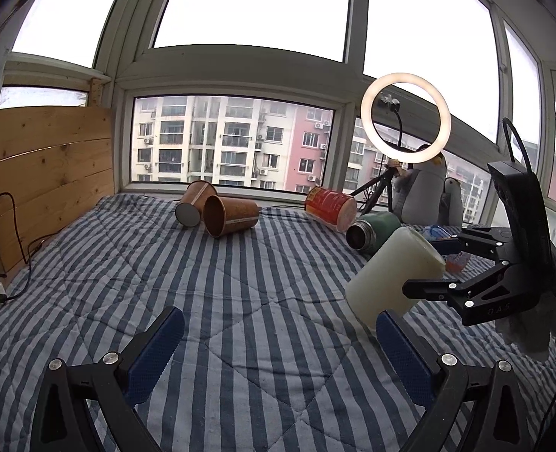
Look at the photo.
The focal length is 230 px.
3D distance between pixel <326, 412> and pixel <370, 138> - 0.65 m
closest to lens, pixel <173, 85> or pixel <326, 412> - pixel <326, 412>
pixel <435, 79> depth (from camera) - 0.62 m
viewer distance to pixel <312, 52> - 0.55 m
